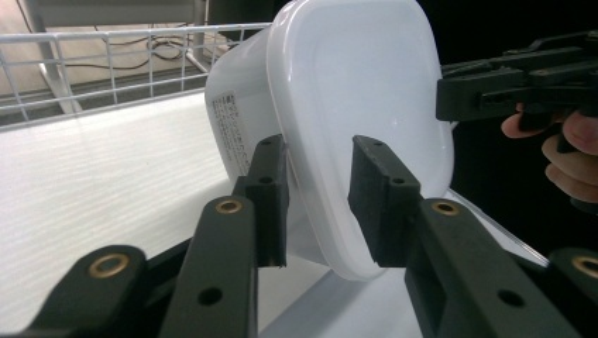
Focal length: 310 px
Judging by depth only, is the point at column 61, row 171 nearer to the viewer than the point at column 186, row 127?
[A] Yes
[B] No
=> A
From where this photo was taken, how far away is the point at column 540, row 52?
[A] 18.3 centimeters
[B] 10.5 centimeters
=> A
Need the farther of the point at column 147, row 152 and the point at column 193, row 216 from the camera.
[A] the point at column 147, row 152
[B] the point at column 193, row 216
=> A
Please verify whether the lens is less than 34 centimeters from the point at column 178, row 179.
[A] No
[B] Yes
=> A
